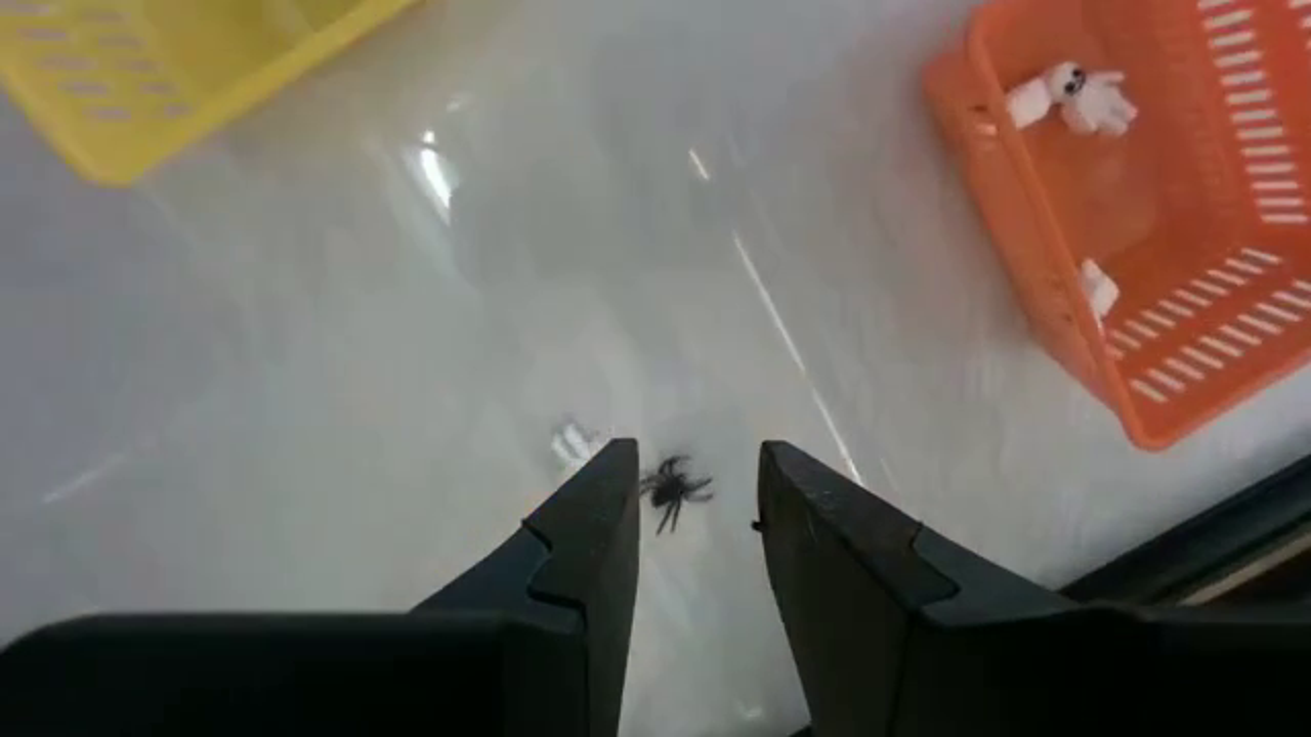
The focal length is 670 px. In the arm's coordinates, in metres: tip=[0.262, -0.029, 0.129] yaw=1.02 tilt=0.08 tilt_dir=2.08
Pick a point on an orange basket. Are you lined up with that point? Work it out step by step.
Orange basket: pixel (1119, 195)
Spot straight below the gripper: (667, 308)
Gap right in the picture ≈ 0.167 m
Gap up in the picture ≈ 0.041 m
Picture right, in the arm's axes = (cos(yaw), sin(yaw)) = (cos(1.02), sin(1.02)) = (0.523, 0.852)
Picture up, in the arm's axes = (-sin(yaw), cos(yaw)) = (-0.852, 0.523)
Move = gap right * picture right + gap up * picture up = 0.167 * (0.523, 0.852) + 0.041 * (-0.852, 0.523) = (0.052, 0.164) m
New position = tip + move = (0.262, -0.029) + (0.052, 0.164) = (0.314, 0.135) m
Distance to move = sqrt(0.052^2 + 0.164^2) = 0.172 m
Lined up (within 0.02 m)? 0.172 >= 0.02, so no
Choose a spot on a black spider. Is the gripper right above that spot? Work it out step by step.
Black spider: pixel (670, 492)
Spot straight below the gripper: (667, 308)
Gap right in the picture ≈ 0.002 m
Gap up in the picture ≈ -0.075 m
Picture right, in the arm's axes = (cos(yaw), sin(yaw)) = (cos(1.02), sin(1.02)) = (0.523, 0.852)
Picture up, in the arm's axes = (-sin(yaw), cos(yaw)) = (-0.852, 0.523)
Move = gap right * picture right + gap up * picture up = 0.002 * (0.523, 0.852) + (-0.075) * (-0.852, 0.523) = (0.065, -0.038) m
New position = tip + move = (0.262, -0.029) + (0.065, -0.038) = (0.327, -0.067) m
Distance to move = sqrt(0.065^2 + (-0.038)^2) = 0.075 m
Lined up (within 0.02 m)? 0.075 >= 0.02, so no
